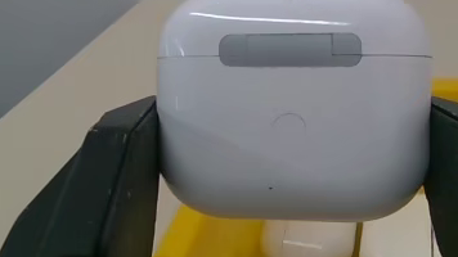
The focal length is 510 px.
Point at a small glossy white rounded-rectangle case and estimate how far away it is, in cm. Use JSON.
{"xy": [293, 99], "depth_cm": 8.6}
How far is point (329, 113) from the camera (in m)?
0.085
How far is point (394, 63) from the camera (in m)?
0.086
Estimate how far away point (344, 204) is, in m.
0.085
